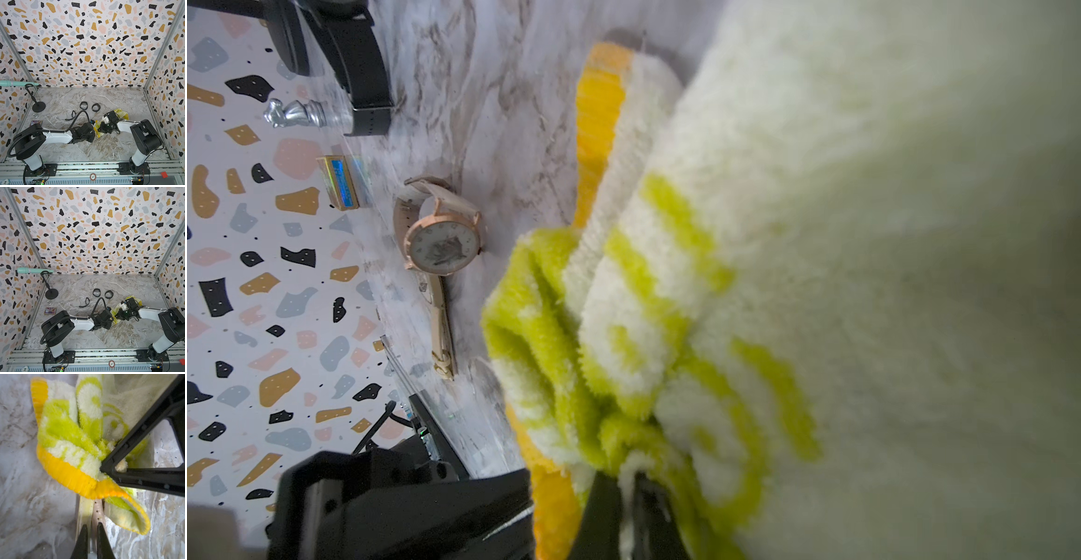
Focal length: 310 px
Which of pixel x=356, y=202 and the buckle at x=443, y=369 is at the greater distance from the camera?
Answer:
pixel x=356, y=202
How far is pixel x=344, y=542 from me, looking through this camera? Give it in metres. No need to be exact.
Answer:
0.10
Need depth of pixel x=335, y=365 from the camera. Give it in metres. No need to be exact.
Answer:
0.58
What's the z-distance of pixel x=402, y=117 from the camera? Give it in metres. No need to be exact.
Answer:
0.19
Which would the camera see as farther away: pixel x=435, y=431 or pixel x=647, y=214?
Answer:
pixel x=435, y=431
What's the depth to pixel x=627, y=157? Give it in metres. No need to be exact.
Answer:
0.07
